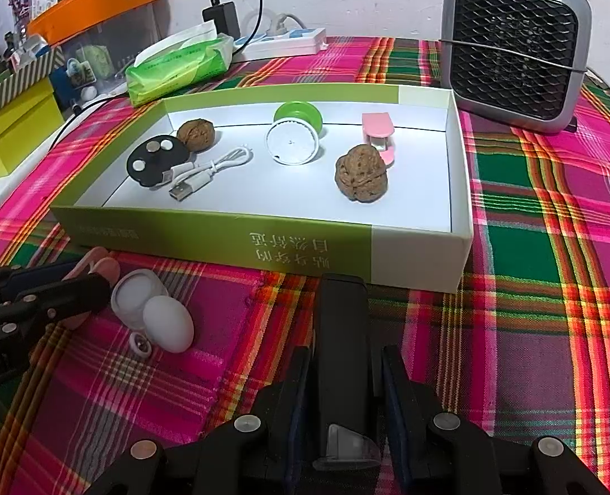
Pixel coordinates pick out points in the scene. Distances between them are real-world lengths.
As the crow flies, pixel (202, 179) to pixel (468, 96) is 208 millimetres.
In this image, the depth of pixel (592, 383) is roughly 95 millimetres.
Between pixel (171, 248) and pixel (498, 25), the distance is 259 millimetres.
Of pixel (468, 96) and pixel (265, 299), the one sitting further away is pixel (468, 96).
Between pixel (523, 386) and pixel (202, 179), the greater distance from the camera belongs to pixel (202, 179).
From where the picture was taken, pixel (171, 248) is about 169 millimetres away.
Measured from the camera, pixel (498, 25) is 181 millimetres away.
